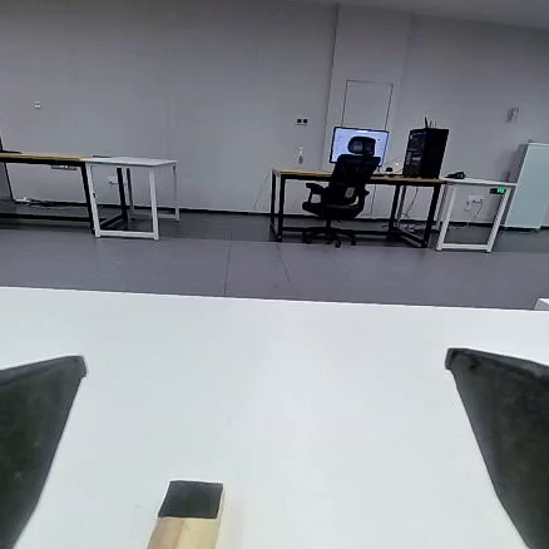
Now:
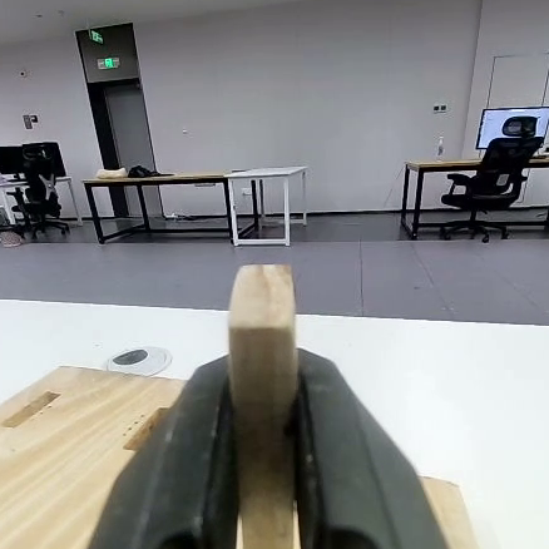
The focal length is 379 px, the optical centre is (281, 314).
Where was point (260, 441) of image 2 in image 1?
moved
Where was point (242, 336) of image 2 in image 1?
moved
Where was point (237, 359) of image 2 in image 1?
moved
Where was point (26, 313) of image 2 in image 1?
out of view
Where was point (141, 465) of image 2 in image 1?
on the gripper
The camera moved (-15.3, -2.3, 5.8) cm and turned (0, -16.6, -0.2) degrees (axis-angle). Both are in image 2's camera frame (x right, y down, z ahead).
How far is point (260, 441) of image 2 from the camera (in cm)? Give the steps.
Same point in image 1: it moved, so can't triangulate
Estimated depth ≈ 7.4 cm
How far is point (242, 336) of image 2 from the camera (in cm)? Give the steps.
Same point in image 1: it moved, so can't triangulate
Estimated depth ≈ 6.8 cm
